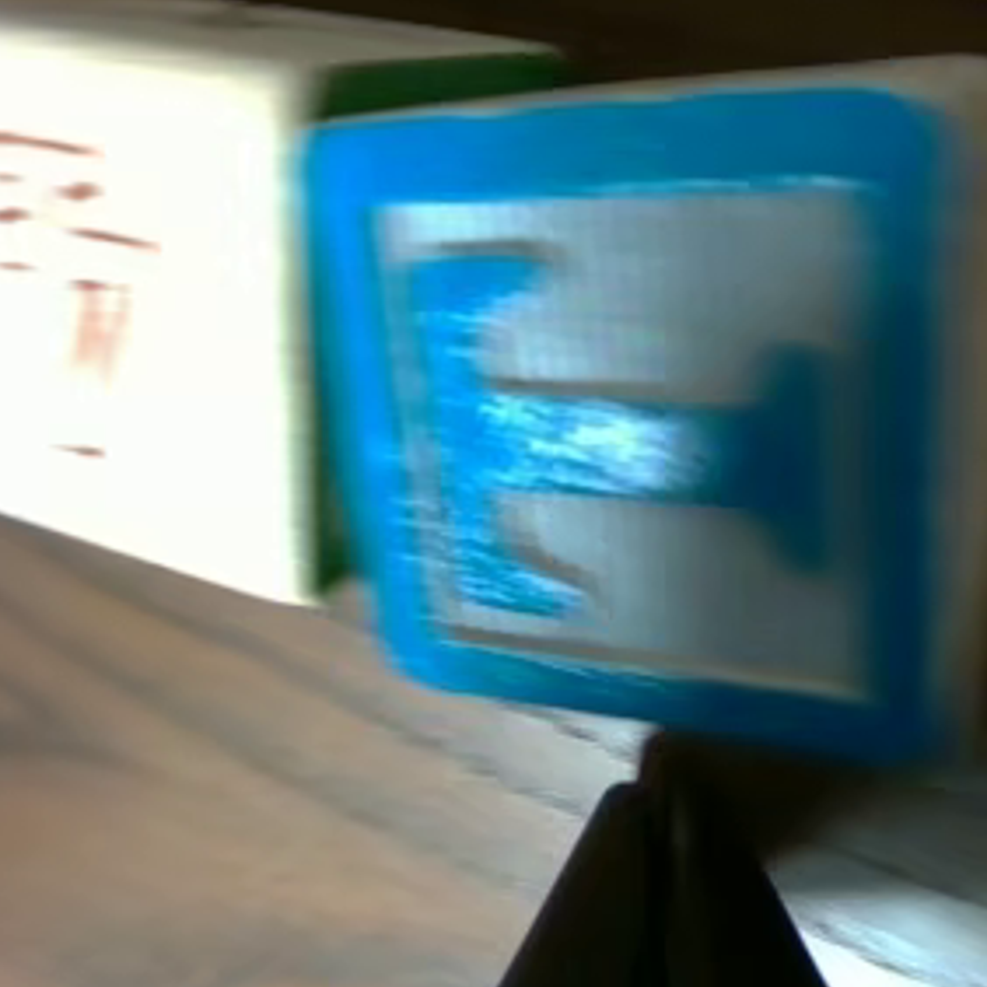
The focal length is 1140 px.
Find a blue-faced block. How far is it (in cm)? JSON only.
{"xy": [677, 302], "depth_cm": 4.6}
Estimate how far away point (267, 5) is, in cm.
8.3
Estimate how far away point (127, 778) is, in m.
0.12
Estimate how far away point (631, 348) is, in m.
0.05
